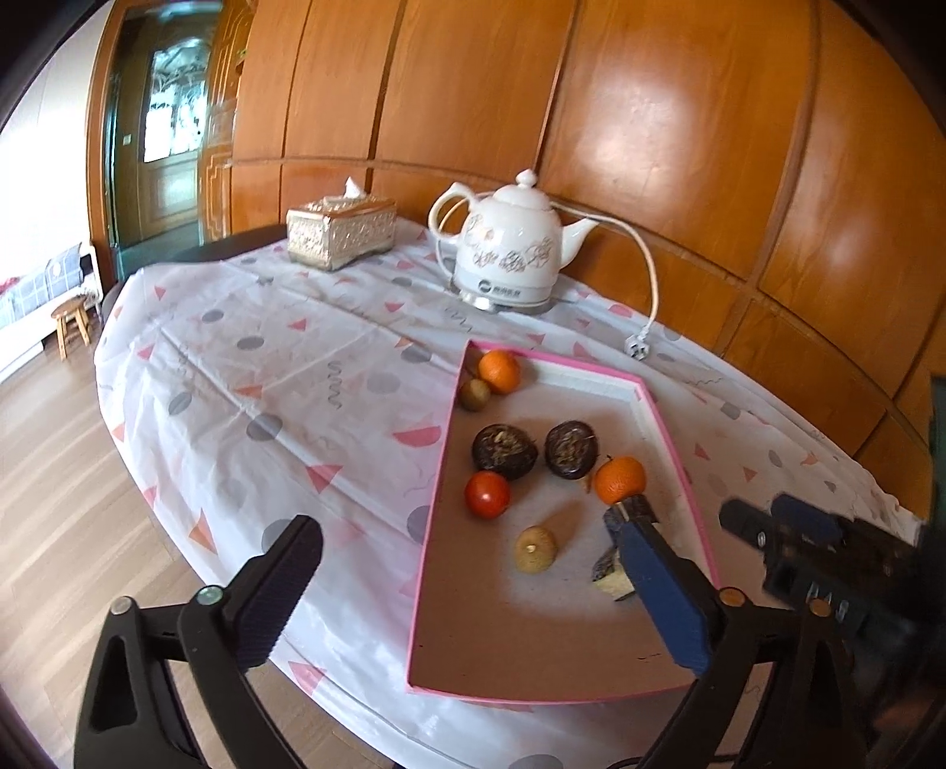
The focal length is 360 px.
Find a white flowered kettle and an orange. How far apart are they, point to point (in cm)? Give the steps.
White flowered kettle: at (514, 244), depth ≈ 42.1 cm
Orange: at (497, 367), depth ≈ 31.2 cm
Gap in the image plane ≈ 17.5 cm
Depth gap = 42.1 − 31.2 = 10.9 cm
Distance = √(gap in the image plane² + depth gap²) = √(17.5² + 10.9²) = 20.6 cm
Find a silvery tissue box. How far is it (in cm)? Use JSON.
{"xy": [330, 230], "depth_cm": 46.6}
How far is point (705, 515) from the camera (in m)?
0.262
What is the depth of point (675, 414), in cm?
36.7
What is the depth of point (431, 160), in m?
0.570
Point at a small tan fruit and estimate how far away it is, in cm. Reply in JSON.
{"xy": [533, 551], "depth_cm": 19.1}
